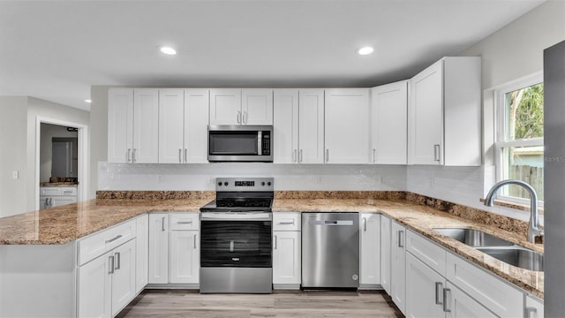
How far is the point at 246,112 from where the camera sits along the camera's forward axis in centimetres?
315

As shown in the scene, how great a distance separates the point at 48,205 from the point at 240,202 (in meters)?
4.53

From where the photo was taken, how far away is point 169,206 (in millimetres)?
2947

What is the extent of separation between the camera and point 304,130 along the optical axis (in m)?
3.17

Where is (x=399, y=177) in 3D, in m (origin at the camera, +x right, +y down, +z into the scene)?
(1.48, 0.24, 3.48)

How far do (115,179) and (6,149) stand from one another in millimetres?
2284

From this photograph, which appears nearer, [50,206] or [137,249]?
[137,249]

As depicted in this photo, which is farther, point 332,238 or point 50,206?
point 50,206

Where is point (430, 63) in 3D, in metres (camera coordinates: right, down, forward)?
(1.45, -0.94, 2.70)

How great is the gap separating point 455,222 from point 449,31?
146 centimetres

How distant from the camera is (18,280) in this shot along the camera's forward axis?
1.68 meters

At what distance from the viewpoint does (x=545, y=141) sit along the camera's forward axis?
0.60 meters

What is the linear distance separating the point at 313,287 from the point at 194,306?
1179mm

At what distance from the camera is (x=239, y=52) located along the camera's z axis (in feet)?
7.92

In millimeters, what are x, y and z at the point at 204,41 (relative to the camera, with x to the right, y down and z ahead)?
(-622, -939, 2195)

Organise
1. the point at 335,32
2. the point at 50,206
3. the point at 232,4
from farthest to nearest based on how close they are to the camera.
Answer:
the point at 50,206 > the point at 335,32 > the point at 232,4

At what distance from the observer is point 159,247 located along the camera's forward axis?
2.81 meters

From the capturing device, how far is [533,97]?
6.23ft

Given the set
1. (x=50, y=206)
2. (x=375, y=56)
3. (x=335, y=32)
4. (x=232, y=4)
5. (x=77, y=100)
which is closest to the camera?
(x=232, y=4)

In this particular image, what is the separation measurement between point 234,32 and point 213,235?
75.2 inches

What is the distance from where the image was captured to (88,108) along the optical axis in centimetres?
501

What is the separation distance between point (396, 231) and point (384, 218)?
0.29 m

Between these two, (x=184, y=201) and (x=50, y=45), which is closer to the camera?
(x=50, y=45)
